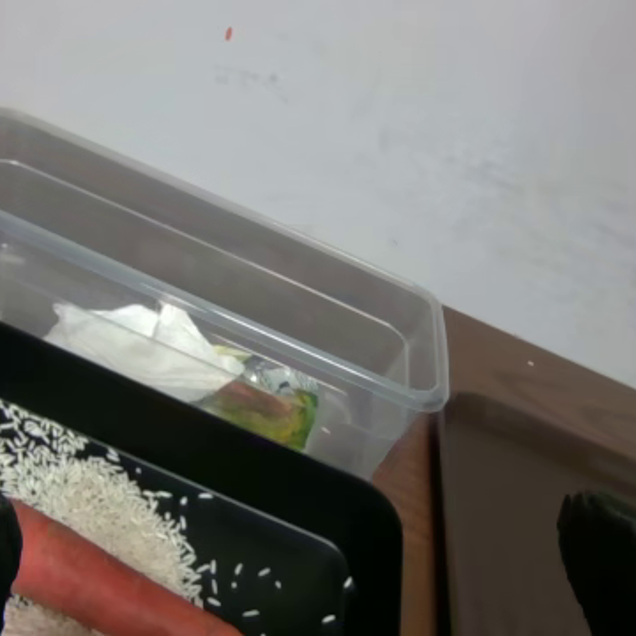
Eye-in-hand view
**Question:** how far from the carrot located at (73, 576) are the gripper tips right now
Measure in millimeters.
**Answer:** Approximately 155 millimeters.

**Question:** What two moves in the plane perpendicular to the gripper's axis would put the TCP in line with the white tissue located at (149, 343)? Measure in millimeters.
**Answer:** Left by 75 millimeters, then down by 74 millimeters.

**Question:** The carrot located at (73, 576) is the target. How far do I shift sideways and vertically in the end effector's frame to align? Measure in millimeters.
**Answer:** Left by 80 millimeters, then down by 108 millimeters.

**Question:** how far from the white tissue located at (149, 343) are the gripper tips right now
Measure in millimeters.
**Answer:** Approximately 224 millimeters.

